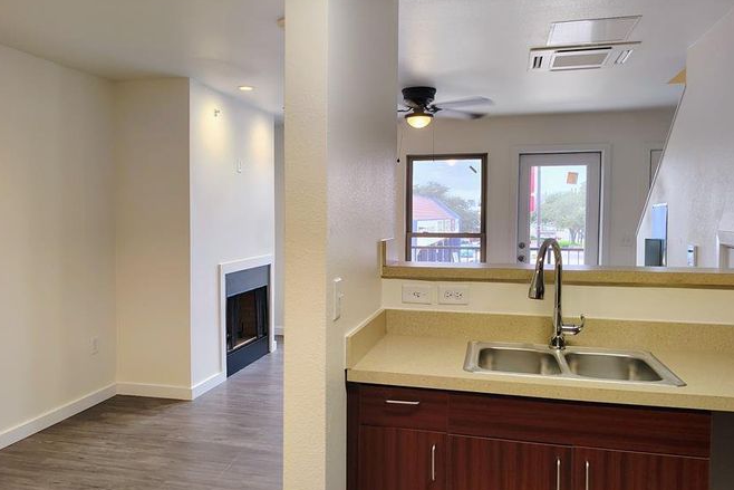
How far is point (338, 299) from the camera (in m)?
1.83
